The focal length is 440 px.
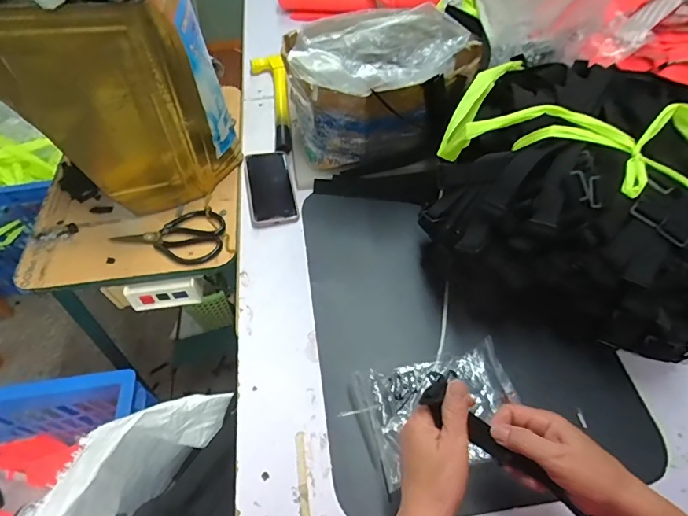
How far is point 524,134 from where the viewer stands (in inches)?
22.29

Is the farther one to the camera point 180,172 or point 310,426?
point 180,172

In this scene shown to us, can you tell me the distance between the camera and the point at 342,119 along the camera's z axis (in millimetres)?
653

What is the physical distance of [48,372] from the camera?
129.1 centimetres

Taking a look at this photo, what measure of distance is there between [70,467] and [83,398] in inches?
11.12

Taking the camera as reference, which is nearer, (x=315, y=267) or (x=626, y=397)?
(x=626, y=397)

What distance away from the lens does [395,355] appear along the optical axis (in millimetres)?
577

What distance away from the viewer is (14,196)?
3.702ft

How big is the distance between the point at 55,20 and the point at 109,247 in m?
0.322

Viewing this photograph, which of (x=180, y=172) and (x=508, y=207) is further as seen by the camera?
(x=180, y=172)

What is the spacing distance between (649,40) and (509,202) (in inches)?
25.72

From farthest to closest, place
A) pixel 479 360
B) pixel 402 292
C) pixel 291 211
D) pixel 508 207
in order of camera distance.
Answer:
1. pixel 291 211
2. pixel 402 292
3. pixel 479 360
4. pixel 508 207

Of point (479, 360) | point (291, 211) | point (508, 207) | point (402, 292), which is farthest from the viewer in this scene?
point (291, 211)

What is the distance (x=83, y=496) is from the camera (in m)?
0.565

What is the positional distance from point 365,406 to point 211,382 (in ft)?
2.978

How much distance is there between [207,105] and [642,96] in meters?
0.614

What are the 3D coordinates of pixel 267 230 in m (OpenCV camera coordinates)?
(-0.122, -0.043, 0.698)

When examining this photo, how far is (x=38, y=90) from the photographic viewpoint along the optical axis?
536mm

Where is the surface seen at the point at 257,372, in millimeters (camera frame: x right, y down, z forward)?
(-113, 149, 568)

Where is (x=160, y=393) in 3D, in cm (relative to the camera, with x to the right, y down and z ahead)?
(-54.3, 40.2, 129.1)

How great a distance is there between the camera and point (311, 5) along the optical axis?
114.2 cm

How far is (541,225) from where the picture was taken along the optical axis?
1.568ft

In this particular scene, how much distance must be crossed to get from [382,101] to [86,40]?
370mm
